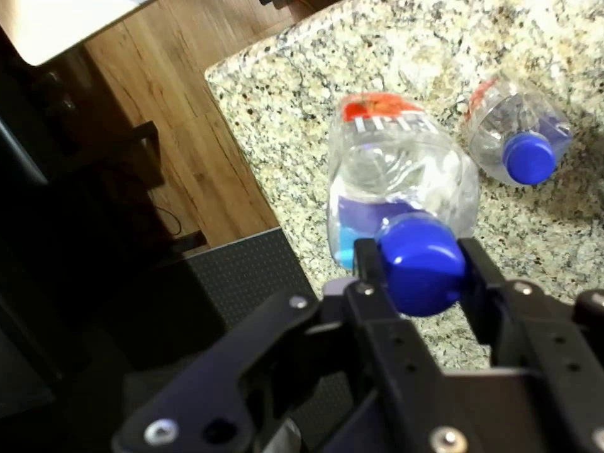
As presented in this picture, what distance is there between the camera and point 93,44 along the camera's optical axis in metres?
1.446

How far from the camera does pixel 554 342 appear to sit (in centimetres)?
9.4

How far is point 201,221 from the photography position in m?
1.625

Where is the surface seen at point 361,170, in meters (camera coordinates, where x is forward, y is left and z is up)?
(0.205, -0.027, 0.025)

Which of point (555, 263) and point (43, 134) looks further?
point (43, 134)

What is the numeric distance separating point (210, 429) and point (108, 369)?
212.2 centimetres

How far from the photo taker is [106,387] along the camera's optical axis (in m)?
1.969

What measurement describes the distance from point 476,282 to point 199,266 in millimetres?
1626

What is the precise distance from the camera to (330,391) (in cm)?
180.6

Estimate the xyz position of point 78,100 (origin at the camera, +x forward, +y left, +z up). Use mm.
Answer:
(1534, 708, 403)

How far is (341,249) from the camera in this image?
0.210 meters

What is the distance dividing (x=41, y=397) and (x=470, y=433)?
46.52 inches

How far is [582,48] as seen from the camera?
40.0 cm

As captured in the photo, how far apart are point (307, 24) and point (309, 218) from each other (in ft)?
0.694

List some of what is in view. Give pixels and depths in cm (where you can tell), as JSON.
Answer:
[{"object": "part-filled Fiji water bottle", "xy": [404, 170]}, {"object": "blue cap", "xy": [426, 280], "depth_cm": 15.0}]

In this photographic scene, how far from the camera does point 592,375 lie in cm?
8.3

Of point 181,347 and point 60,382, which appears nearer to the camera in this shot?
point 60,382

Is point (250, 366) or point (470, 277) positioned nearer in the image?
point (250, 366)
